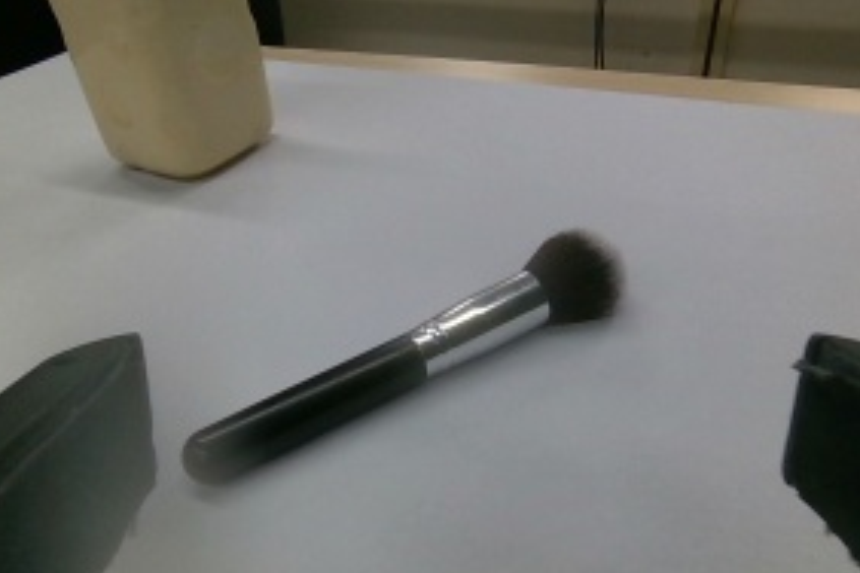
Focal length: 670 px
If I add a logo on one half, which half makes it overlap the handle, left or right? -> Left.
A curtain is lowered over the photo from its top edge. Which of the polished metal ferrule or the handle gets covered first? -> The polished metal ferrule.
Which of the handle or the polished metal ferrule survives longer if the picture is cropped downward from its top? -> The handle.
Which direction, left or right from the camera's perspective, does the polished metal ferrule travel if someone pushes it directly away from the handle? -> Right.
